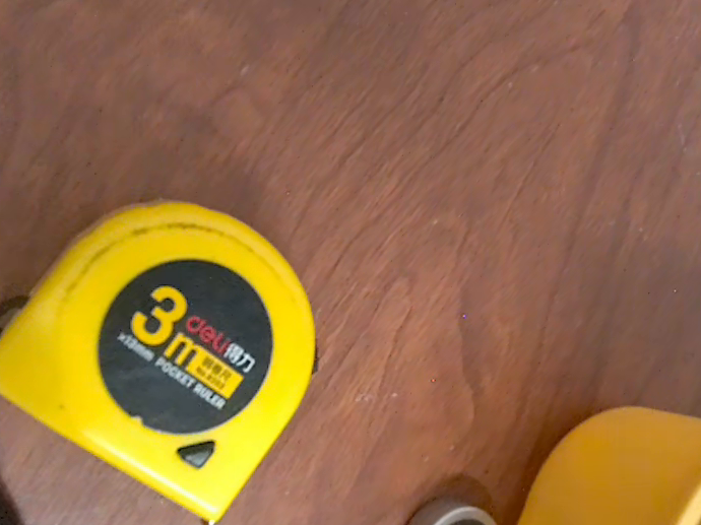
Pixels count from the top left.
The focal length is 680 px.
Between the tape measure and the image centre, which has the larger pixel x-coordinate, the object or the centre?
the centre

Measuring sideways from the tape measure, which edge of the frame, right or left, could a ruler reach only in the longest distance?
right

